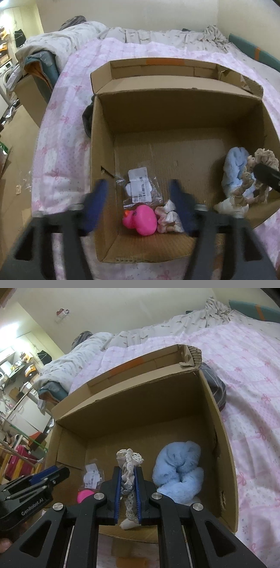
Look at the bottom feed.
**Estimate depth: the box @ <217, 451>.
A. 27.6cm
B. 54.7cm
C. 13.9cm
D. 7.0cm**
C

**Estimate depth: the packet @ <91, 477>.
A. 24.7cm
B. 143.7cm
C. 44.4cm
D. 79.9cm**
A

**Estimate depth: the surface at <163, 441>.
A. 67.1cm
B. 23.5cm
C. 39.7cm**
B

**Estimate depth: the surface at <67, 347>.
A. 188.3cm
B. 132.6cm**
B

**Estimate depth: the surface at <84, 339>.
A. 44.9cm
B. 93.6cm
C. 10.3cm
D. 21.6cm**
B

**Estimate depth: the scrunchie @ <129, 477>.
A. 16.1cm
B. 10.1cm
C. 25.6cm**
B

